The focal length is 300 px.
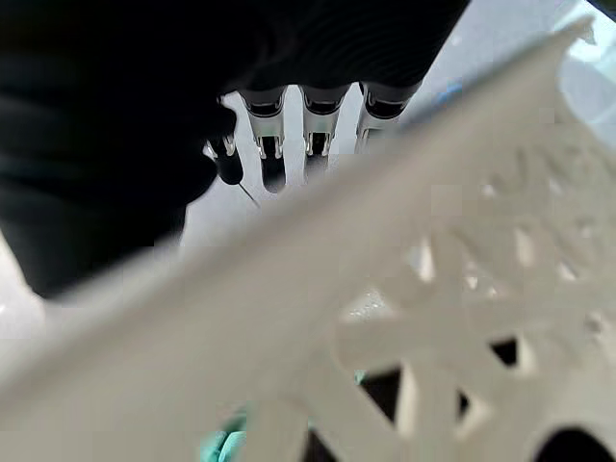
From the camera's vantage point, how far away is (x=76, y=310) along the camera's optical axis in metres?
0.155

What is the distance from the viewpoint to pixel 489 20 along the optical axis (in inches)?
16.09

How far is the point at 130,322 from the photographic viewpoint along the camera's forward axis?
15.6cm

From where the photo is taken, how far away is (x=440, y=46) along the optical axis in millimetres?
83

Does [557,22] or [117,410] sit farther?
[557,22]

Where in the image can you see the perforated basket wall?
(433, 250)

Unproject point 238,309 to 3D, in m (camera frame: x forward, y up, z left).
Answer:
(0.166, -0.035, 0.030)

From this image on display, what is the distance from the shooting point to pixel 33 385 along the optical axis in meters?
0.141

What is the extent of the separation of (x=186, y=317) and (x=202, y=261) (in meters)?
0.032

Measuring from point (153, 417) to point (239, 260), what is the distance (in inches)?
3.42

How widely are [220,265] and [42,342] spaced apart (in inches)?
3.66

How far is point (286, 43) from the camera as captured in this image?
62mm

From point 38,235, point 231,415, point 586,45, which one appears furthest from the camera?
point 586,45

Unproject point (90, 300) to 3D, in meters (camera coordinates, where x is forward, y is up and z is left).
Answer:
(0.158, -0.029, 0.105)

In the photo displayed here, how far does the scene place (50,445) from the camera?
133mm

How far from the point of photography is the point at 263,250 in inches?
7.17

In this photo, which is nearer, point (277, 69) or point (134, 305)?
point (277, 69)

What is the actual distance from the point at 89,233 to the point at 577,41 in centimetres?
54.2
